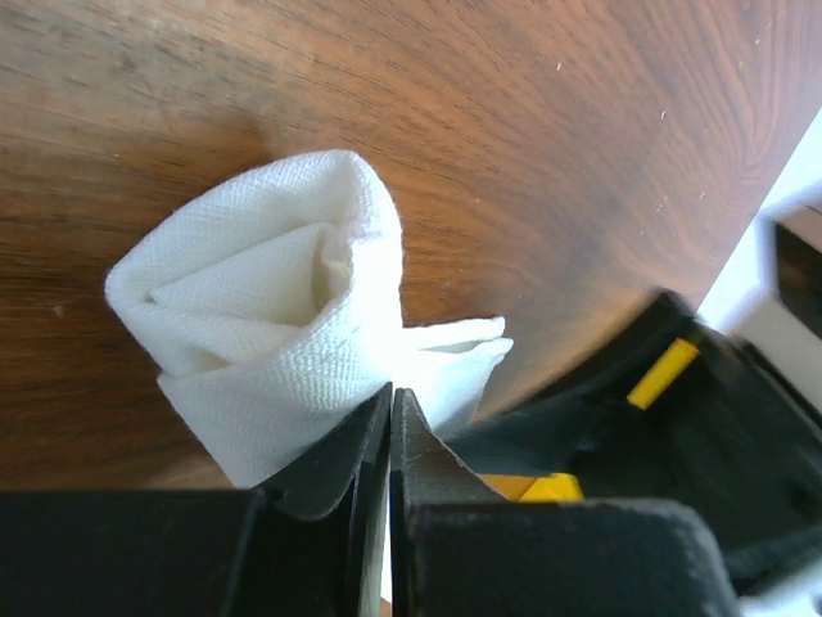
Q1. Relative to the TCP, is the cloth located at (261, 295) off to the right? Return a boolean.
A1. false

